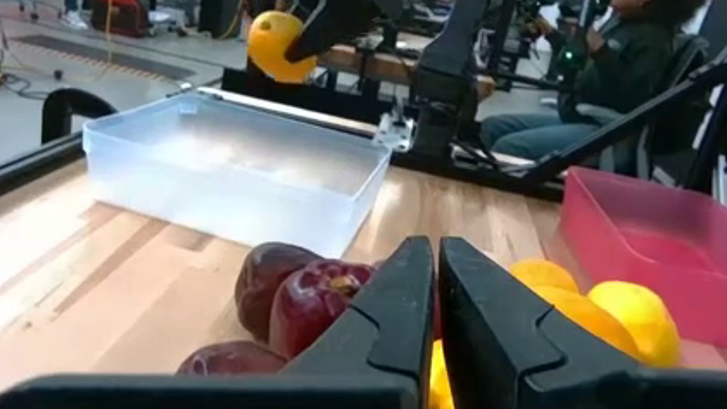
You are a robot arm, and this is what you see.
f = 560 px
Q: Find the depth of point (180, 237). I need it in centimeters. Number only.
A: 48.7
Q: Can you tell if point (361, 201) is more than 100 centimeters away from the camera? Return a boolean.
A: false
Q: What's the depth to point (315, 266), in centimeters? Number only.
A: 33.6
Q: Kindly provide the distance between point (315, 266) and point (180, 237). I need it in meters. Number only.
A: 0.197
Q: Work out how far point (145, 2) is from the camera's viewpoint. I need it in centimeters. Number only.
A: 482.8
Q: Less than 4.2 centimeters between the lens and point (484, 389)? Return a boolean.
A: false
